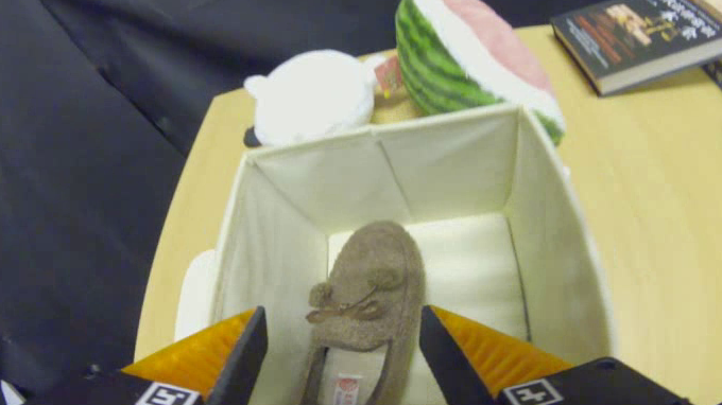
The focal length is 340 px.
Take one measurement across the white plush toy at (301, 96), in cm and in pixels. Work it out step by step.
Physical size ≈ 15.0 cm
Edge pixels: (256, 107), (376, 80)
Size in pixels = √((376 - 256)² + (107 - 80)²) = 123 px
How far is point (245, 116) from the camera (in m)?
0.587
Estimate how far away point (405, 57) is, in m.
0.372
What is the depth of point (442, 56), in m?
0.313
